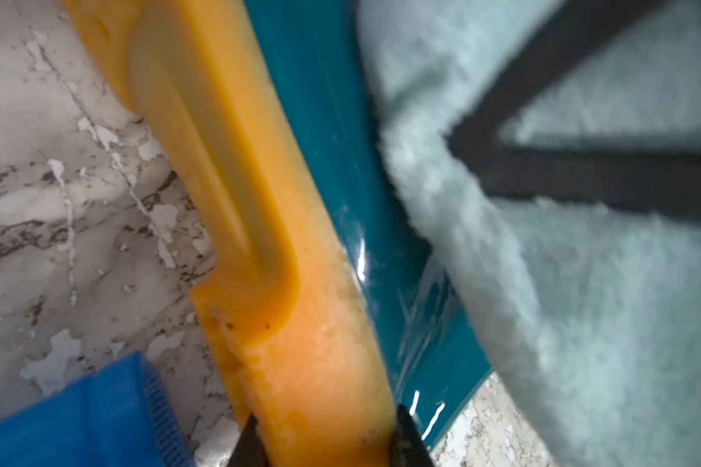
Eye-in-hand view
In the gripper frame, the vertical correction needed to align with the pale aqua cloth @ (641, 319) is 1.9 inches up.
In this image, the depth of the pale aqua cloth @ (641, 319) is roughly 2.2 inches.
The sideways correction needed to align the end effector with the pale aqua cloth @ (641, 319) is 2.1 inches right.
